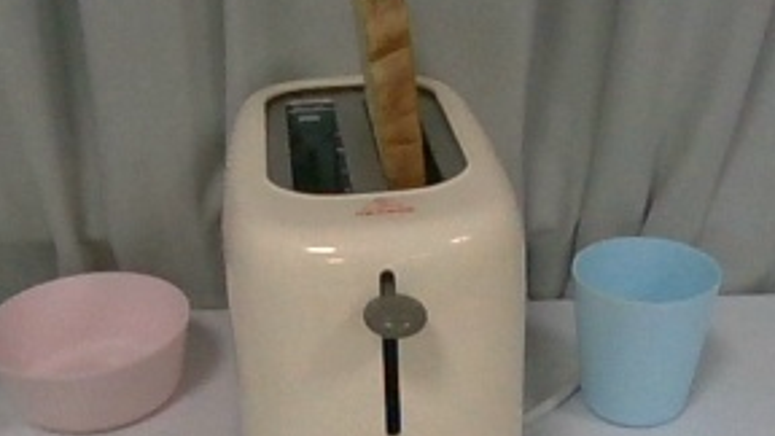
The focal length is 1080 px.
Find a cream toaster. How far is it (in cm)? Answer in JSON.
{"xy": [375, 294], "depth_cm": 42.3}
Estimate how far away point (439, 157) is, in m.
0.489
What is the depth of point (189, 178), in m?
0.622
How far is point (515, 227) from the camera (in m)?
0.441
